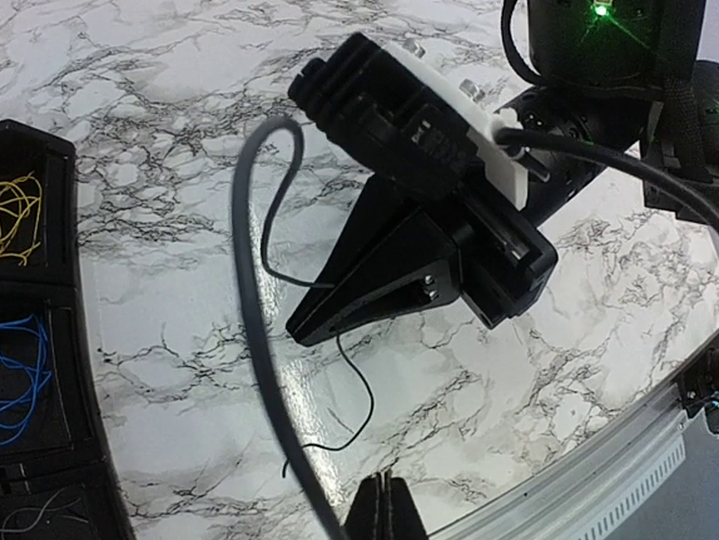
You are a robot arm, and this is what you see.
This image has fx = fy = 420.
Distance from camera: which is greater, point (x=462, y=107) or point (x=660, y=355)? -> point (x=660, y=355)
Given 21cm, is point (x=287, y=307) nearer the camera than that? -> no
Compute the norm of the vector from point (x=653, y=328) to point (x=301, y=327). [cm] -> 47.8
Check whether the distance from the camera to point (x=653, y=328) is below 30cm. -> no
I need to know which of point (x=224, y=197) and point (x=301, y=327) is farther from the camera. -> point (x=224, y=197)
